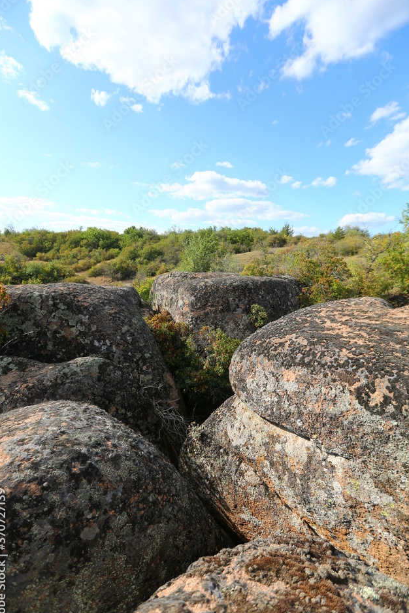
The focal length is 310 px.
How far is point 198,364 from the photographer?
23.8 ft

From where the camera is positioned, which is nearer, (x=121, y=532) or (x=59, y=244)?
(x=121, y=532)

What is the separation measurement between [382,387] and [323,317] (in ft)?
5.01

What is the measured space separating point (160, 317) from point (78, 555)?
6.00 meters

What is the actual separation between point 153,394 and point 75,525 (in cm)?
314

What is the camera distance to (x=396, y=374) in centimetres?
308

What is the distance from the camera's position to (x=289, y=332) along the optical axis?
14.0 ft

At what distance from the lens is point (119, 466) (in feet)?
10.3

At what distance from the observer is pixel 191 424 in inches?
226

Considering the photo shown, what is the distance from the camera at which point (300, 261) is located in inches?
493

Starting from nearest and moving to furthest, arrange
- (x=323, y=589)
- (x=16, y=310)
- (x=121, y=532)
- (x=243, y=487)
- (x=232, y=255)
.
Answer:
(x=323, y=589) < (x=121, y=532) < (x=243, y=487) < (x=16, y=310) < (x=232, y=255)

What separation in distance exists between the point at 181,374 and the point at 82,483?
447cm

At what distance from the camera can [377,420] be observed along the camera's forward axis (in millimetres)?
2971

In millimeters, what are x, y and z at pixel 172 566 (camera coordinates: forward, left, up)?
(3153, 328, -2688)

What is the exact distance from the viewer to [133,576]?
9.26 feet

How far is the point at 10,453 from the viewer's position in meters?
2.91

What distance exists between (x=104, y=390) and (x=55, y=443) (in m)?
2.05

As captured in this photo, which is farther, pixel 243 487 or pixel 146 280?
pixel 146 280

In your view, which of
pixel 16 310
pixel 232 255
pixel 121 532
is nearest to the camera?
pixel 121 532

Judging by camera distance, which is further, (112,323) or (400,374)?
(112,323)

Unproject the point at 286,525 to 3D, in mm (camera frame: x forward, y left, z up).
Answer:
(3856, -1035, -2766)

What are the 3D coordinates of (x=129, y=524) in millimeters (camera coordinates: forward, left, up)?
(2888, 713, -2060)

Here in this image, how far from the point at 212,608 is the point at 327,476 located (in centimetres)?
184
